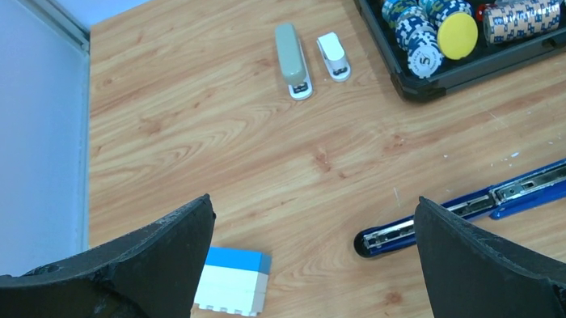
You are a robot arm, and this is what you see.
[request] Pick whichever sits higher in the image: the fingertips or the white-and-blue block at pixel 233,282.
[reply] the fingertips
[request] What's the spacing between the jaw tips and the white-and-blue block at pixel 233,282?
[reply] 23.9 centimetres
